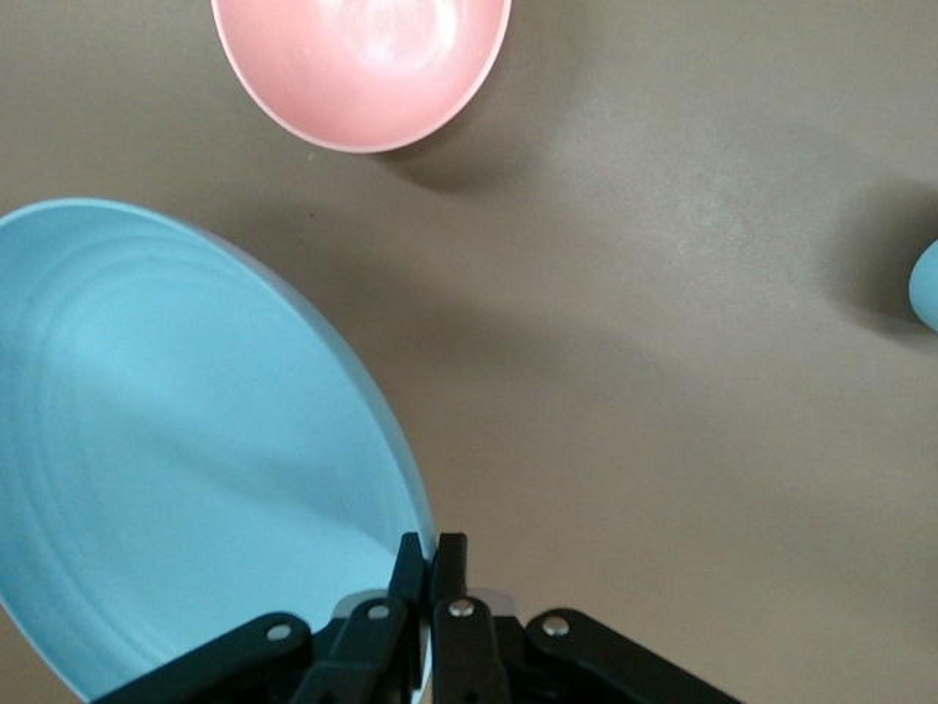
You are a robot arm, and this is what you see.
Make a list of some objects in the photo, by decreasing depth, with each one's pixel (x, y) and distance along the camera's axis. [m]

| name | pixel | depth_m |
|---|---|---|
| pink bowl | [343, 75] | 0.288 |
| blue round object | [191, 452] | 0.200 |

